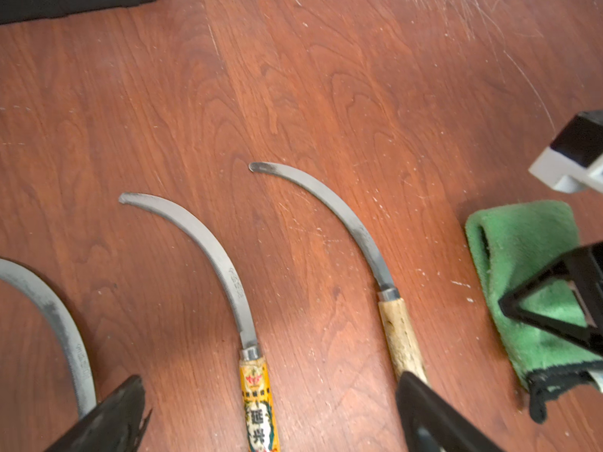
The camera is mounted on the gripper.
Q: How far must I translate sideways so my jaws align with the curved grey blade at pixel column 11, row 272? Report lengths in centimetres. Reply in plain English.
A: Maybe 20.2 cm to the left.
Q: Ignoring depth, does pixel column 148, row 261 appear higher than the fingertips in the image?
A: Yes.
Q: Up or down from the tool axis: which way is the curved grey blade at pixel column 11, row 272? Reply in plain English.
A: Shift down.
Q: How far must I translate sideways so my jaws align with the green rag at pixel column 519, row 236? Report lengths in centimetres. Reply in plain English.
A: Maybe 22.4 cm to the right.
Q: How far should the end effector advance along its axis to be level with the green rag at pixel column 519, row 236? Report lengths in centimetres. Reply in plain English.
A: Around 14.6 cm forward.
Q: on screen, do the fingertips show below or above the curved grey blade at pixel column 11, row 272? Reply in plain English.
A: The fingertips appear below the curved grey blade at pixel column 11, row 272 in the image.
